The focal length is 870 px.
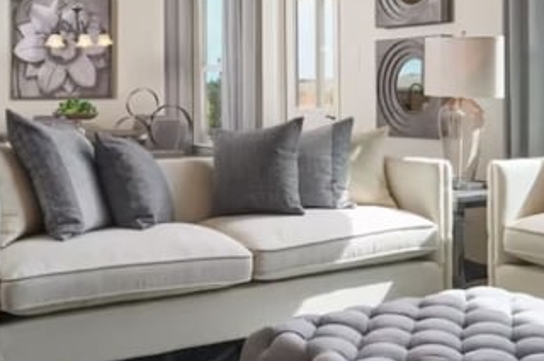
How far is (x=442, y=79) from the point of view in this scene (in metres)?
4.40

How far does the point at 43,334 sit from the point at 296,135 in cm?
150

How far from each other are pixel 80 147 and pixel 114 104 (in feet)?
17.6

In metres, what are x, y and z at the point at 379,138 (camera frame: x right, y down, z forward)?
(0.52, -0.20, 4.27)

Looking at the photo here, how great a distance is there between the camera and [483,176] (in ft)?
17.2

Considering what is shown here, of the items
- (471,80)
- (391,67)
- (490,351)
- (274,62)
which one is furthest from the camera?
(274,62)

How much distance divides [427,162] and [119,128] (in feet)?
16.7

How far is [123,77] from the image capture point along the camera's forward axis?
8720 mm

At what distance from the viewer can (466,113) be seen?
182 inches

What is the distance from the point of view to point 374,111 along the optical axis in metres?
6.03

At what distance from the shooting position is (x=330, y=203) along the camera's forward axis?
13.0ft

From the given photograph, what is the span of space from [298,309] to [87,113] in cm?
475

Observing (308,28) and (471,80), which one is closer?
(471,80)

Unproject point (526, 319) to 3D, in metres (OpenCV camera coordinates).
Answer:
(0.71, 0.39, 2.53)

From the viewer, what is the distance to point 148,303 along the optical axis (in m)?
3.13

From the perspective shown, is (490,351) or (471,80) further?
(471,80)

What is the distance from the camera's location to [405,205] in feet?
13.7

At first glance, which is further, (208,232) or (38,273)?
(208,232)

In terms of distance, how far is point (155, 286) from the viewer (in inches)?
122

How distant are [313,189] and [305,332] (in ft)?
5.34

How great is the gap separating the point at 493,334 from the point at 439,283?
1695 mm

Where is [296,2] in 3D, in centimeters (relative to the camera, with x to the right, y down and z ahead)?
(19, -142, 691)

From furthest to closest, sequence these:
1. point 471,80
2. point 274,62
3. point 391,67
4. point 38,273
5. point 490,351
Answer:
point 274,62, point 391,67, point 471,80, point 38,273, point 490,351
